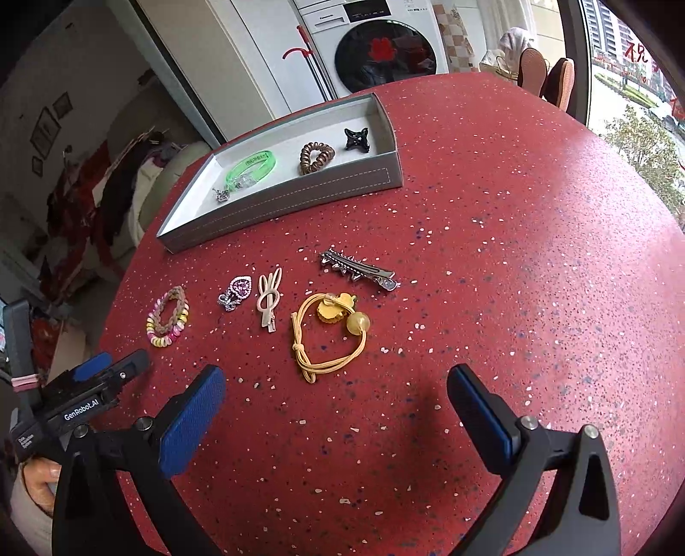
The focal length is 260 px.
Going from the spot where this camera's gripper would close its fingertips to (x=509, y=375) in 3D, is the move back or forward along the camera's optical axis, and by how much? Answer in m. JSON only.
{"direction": "back", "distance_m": 0.018}

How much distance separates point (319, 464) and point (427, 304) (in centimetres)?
11.1

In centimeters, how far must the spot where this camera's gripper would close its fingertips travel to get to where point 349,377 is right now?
2.0

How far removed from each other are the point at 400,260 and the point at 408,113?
10.79 inches

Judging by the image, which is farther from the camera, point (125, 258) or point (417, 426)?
point (125, 258)

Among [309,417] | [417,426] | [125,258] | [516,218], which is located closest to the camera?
[417,426]

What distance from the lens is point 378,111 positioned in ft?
1.010

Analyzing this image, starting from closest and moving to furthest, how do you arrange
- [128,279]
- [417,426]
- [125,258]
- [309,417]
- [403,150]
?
[417,426] < [309,417] < [403,150] < [128,279] < [125,258]

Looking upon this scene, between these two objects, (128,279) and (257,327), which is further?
(128,279)

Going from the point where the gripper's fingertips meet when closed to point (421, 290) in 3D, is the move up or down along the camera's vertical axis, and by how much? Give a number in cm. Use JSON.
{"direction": "up", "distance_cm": 3.8}

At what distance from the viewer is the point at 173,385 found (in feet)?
0.603

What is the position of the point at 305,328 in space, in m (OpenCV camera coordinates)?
(-0.019, 0.024, 0.171)

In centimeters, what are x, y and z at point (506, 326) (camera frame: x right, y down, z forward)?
(9.7, 2.0, 12.5)

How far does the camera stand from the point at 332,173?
20.4cm

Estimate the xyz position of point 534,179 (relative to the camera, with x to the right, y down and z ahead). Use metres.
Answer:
(0.178, -0.101, 0.169)

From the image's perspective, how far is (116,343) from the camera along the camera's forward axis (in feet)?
0.856

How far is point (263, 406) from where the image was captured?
0.150 metres

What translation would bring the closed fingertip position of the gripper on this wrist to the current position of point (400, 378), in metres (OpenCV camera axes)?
(0.034, 0.010, 0.004)

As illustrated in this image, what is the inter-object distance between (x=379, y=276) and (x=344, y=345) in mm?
46

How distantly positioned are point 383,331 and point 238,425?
0.111m

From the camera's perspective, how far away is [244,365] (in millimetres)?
171

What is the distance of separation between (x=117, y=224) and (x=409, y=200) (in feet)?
4.307

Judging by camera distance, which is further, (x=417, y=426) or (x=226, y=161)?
(x=226, y=161)

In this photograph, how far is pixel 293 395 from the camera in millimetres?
148

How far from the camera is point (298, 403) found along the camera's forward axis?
145mm

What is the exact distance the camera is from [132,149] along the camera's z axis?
0.881 meters

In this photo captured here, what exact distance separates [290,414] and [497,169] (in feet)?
0.857
